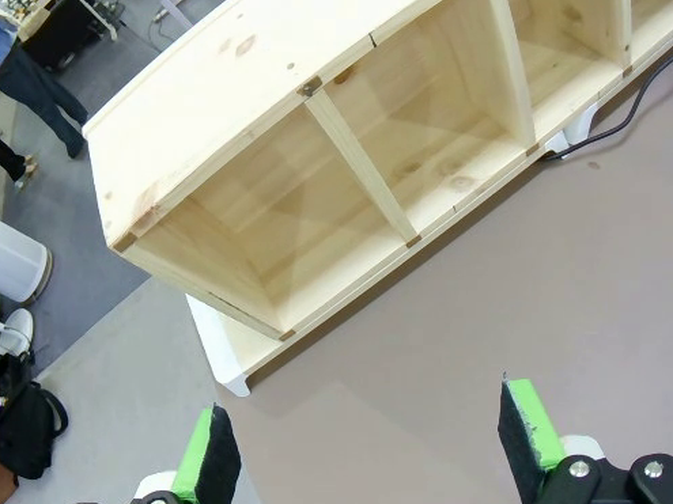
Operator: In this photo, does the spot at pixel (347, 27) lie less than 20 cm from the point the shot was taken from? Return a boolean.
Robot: False
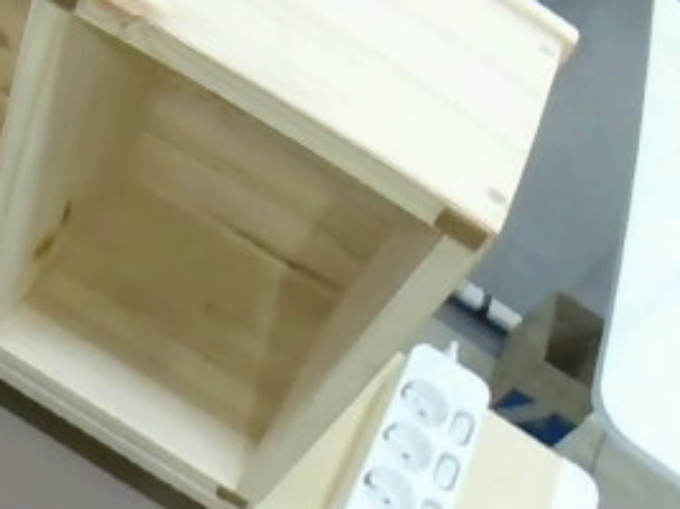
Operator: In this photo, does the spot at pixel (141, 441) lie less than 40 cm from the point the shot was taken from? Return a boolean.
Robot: False
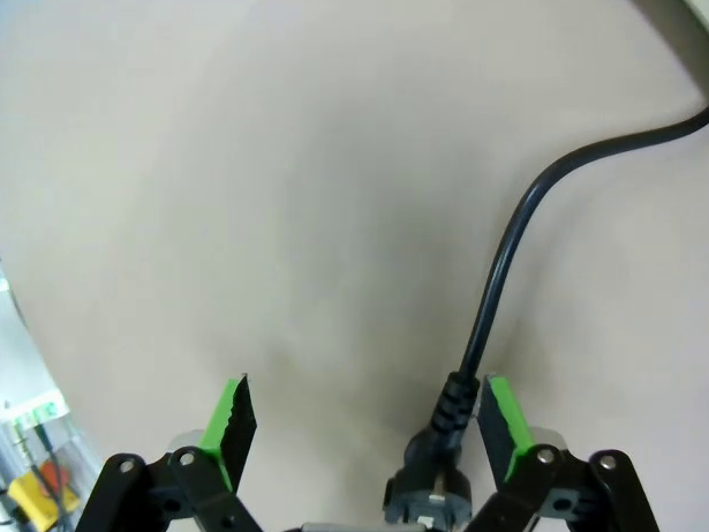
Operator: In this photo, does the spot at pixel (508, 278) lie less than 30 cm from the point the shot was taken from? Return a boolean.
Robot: True
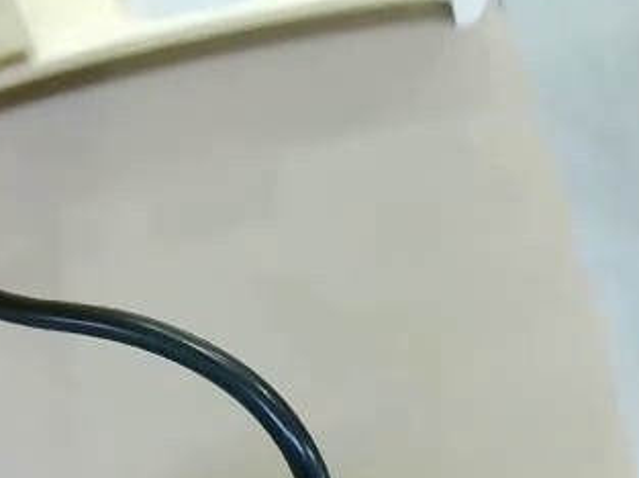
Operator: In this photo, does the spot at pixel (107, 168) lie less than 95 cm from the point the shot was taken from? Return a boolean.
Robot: True
